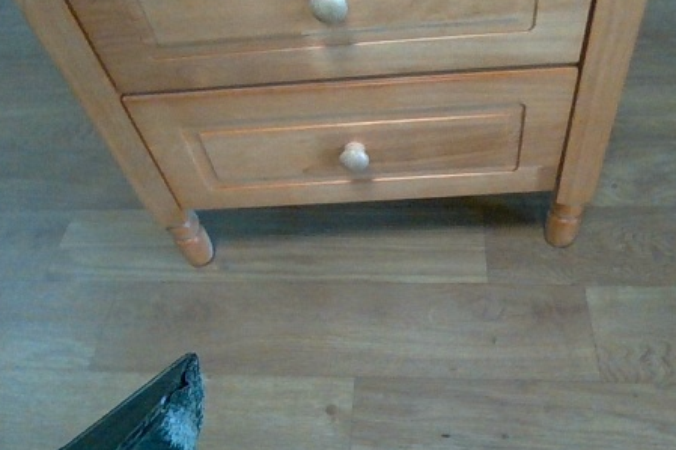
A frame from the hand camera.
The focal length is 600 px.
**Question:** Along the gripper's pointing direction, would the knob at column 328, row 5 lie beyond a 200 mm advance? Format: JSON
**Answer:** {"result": true}

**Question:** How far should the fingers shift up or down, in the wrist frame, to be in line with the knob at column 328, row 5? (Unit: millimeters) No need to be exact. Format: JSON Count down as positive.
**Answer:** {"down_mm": -2}

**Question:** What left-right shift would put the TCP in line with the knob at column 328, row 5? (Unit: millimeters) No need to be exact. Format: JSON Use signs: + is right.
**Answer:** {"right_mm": -49}

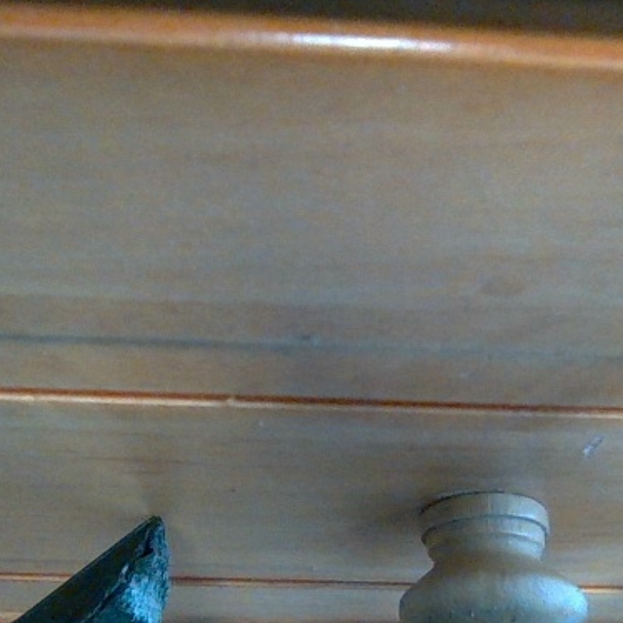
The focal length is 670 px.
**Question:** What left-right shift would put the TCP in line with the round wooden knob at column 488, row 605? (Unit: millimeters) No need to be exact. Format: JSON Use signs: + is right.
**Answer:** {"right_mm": 7}

